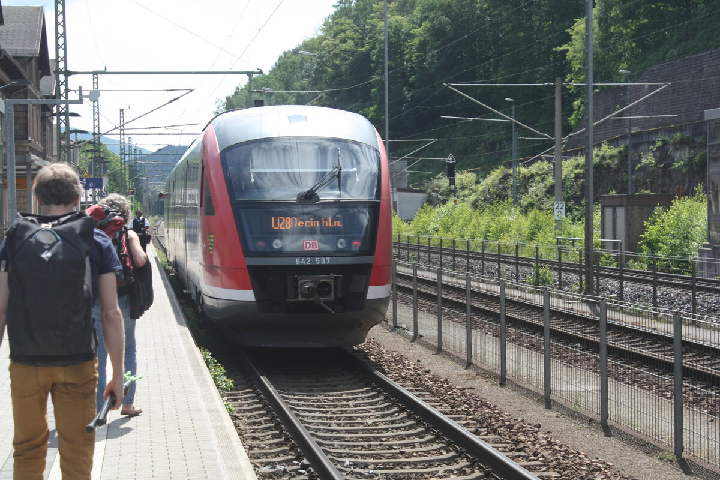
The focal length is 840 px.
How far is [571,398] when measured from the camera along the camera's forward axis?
352 inches

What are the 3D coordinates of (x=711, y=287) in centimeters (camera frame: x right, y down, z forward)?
(687, 93, 1648)

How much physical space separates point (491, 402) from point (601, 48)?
5665 centimetres

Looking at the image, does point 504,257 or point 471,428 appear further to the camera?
point 504,257

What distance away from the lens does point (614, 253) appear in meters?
21.3

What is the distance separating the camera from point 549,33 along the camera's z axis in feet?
228

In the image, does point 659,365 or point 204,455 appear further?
point 659,365

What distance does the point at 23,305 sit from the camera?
3891 mm

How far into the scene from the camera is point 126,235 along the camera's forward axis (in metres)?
6.49

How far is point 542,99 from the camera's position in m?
67.1

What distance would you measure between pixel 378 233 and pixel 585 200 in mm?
9406

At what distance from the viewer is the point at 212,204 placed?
10.9 m

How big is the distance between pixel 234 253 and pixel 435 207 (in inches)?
1879

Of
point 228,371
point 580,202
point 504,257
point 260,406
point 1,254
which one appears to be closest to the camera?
point 1,254

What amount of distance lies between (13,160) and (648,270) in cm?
1552

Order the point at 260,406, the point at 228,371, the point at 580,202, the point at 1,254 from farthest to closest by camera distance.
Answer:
the point at 580,202 → the point at 228,371 → the point at 260,406 → the point at 1,254

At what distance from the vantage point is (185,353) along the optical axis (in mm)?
10375

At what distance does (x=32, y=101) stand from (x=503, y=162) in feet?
155

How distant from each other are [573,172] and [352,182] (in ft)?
116

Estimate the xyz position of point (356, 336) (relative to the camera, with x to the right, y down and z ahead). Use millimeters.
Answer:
(-51, 1261, 10984)

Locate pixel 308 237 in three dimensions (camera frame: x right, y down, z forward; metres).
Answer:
(-0.65, -0.03, 10.51)

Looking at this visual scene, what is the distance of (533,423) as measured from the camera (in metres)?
8.18
